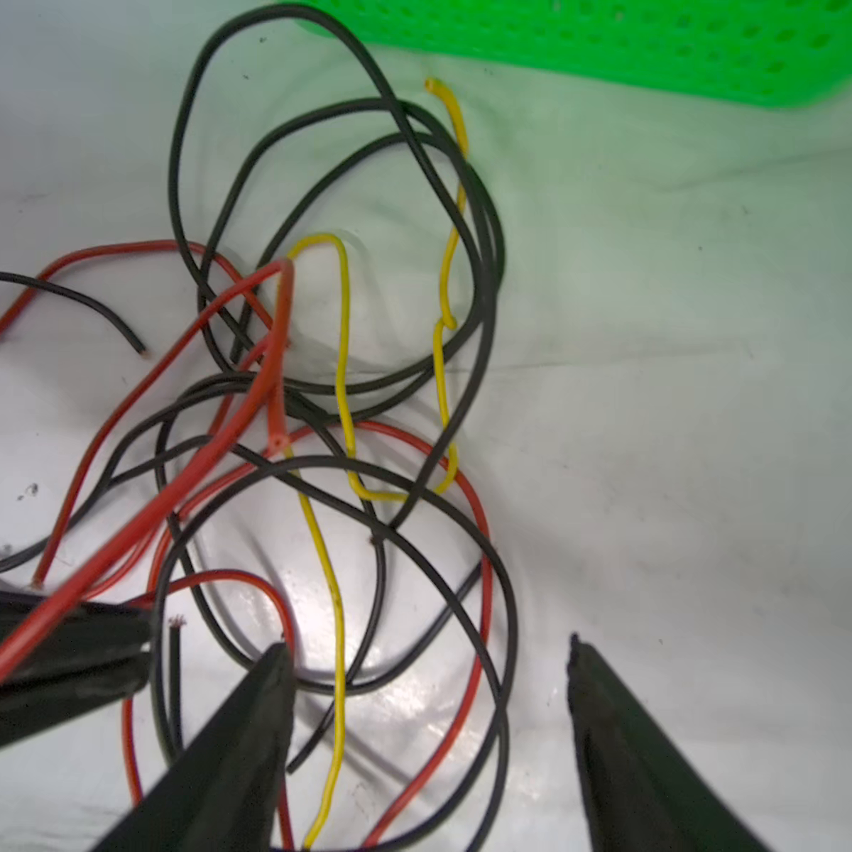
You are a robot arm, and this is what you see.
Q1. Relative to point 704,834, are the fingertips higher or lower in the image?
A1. Higher

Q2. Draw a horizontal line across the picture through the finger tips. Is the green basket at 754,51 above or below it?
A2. Above

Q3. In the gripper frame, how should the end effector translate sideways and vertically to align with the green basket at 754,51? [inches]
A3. 3.1 inches right, 4.3 inches up

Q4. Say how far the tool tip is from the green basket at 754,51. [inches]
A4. Approx. 6.1 inches

